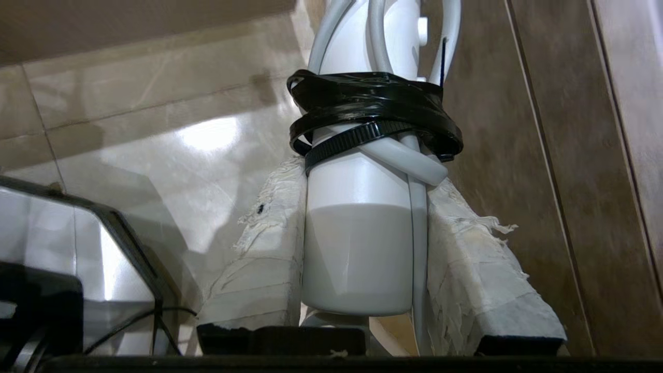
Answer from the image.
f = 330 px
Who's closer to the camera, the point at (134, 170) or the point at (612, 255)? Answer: The point at (612, 255) is closer.
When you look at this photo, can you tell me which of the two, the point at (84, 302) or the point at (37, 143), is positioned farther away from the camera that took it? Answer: Looks like the point at (37, 143).
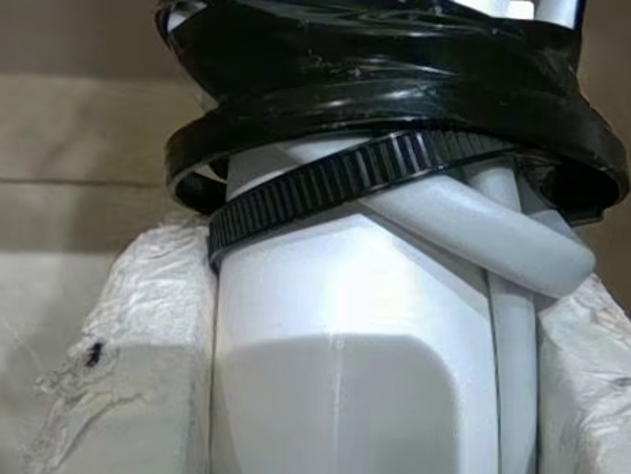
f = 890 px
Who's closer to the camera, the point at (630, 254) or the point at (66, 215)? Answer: The point at (630, 254) is closer.
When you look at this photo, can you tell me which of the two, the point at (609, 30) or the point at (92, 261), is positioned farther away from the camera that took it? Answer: Looks like the point at (92, 261).
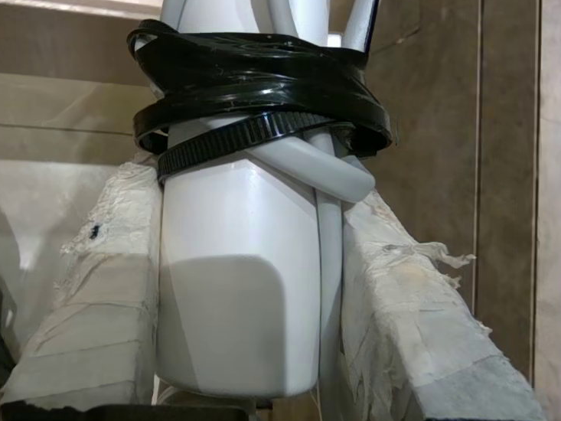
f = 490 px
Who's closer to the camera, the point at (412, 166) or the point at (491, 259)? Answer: The point at (491, 259) is closer.
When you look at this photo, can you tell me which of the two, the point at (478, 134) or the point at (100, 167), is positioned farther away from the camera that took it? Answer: Looks like the point at (100, 167).
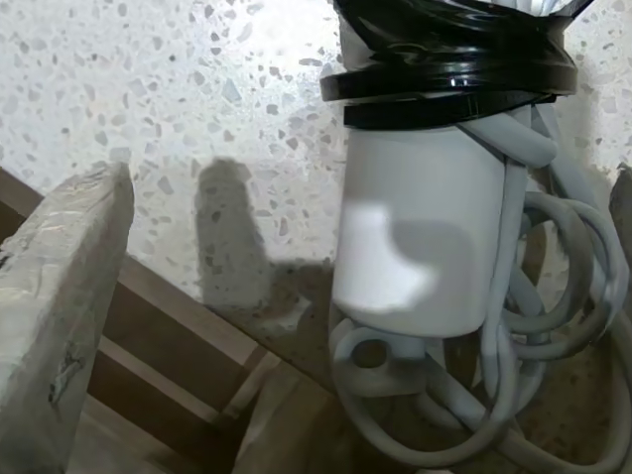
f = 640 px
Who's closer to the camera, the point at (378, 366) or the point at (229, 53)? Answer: The point at (378, 366) is closer.
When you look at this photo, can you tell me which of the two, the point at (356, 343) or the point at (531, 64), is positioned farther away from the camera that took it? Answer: Looks like the point at (356, 343).
